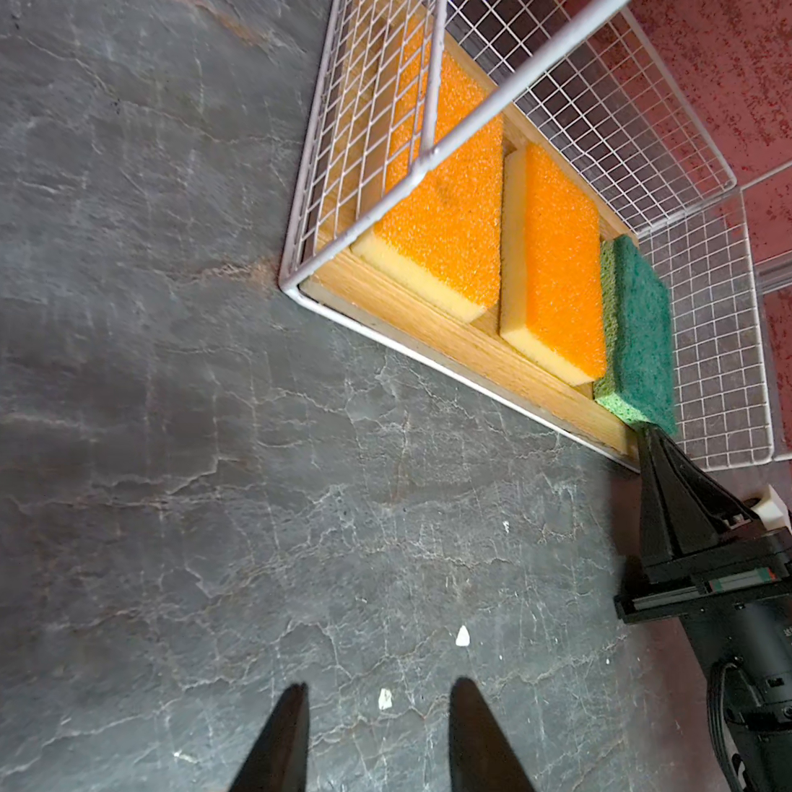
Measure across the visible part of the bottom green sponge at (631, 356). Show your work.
Actual size: about 12.1 cm
Edges: (626, 236), (635, 423)
Apparent size = sqrt((635 - 626)^2 + (423 - 236)^2) = 187 px
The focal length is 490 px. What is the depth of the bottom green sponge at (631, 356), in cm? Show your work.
Depth = focal length * actual size / apparent size = 490 * 12.1 / 187 = 31.7 cm
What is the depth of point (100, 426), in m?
0.145
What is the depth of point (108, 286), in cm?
15.3
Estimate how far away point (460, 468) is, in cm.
24.0
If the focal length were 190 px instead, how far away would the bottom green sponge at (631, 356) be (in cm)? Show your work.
Depth = focal length * actual size / apparent size = 190 * 12.1 / 187 = 12.3 cm
